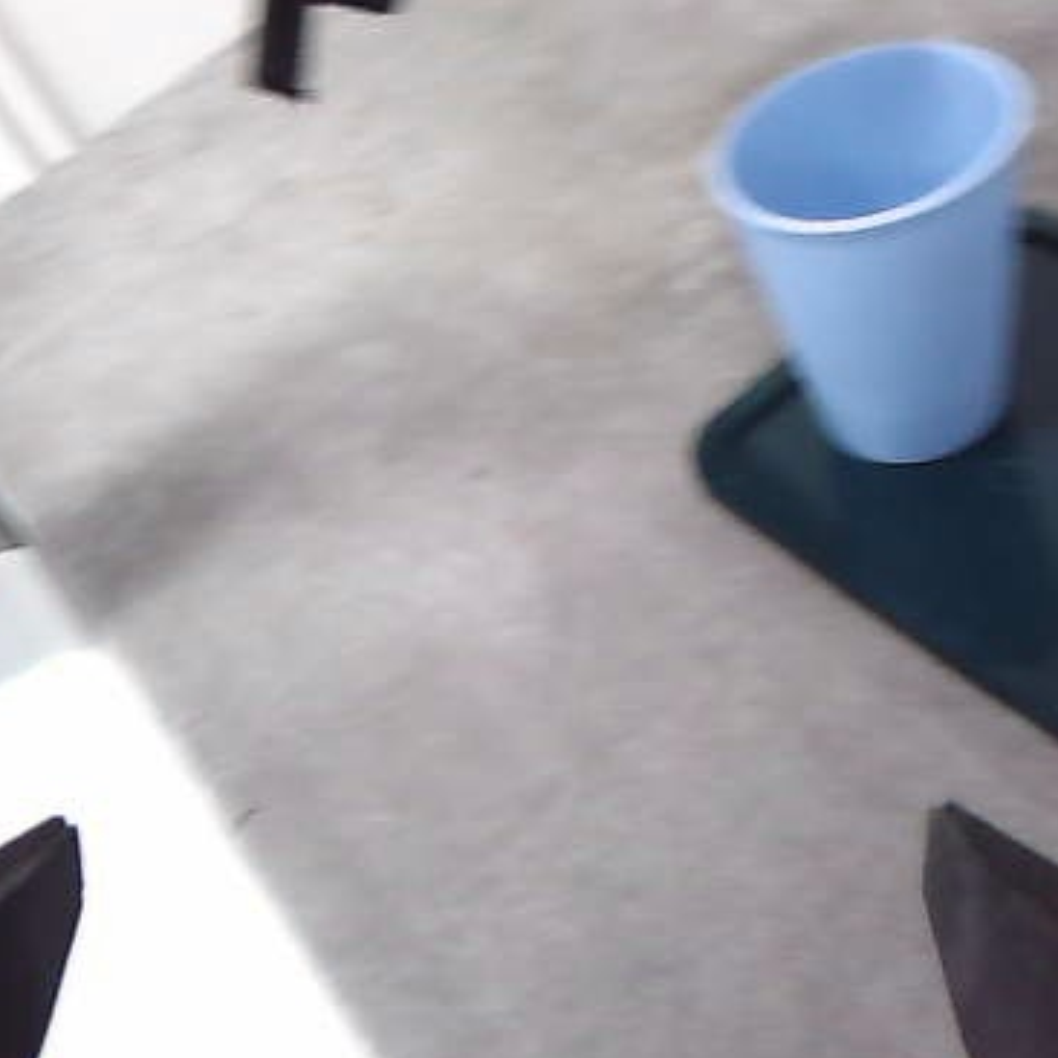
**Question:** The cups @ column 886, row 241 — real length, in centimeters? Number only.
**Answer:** 12.5

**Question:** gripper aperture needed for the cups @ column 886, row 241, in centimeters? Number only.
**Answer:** 8.1

